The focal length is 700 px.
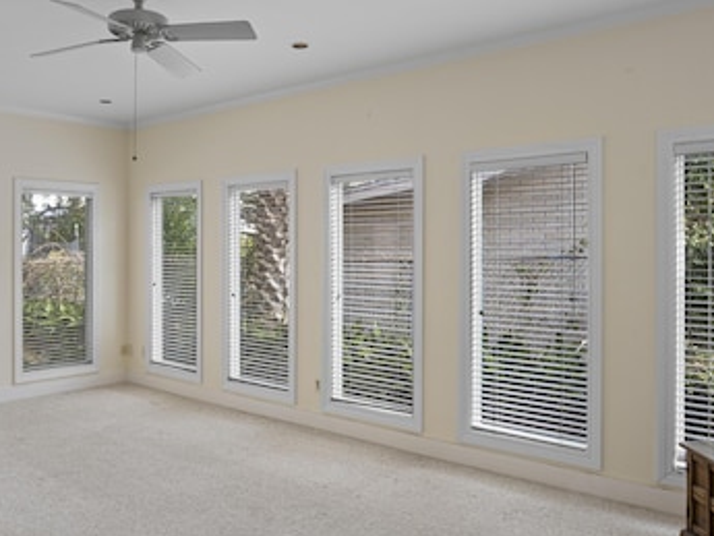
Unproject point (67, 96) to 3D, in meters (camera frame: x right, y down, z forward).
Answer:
(-2.50, -1.48, 5.74)

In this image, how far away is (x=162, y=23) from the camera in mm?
3415

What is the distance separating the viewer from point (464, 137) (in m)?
4.70

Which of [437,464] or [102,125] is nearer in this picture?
[437,464]

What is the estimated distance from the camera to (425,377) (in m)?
4.90

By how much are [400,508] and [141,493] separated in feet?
4.83

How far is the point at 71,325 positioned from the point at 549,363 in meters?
4.61

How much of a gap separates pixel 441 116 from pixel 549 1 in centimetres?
113

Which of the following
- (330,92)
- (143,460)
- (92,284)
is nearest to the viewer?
(143,460)

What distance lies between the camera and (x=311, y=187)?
553cm

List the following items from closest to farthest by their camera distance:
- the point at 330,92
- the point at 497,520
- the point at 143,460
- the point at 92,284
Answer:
the point at 497,520, the point at 143,460, the point at 330,92, the point at 92,284

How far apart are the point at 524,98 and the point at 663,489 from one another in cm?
238

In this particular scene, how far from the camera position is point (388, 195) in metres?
5.15

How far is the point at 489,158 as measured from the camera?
15.0ft

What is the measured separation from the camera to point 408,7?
392 cm

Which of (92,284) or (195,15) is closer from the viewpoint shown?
(195,15)

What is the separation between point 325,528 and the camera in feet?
11.7

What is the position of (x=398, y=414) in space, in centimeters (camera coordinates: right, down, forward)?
(28, 105, 505)

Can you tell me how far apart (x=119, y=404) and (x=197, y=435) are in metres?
1.31

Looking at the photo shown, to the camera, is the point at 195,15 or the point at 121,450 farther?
the point at 121,450

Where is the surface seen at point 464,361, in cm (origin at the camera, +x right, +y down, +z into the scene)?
(69, 61, 469)

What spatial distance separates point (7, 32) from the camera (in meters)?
4.06

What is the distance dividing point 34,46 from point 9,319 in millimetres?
2816
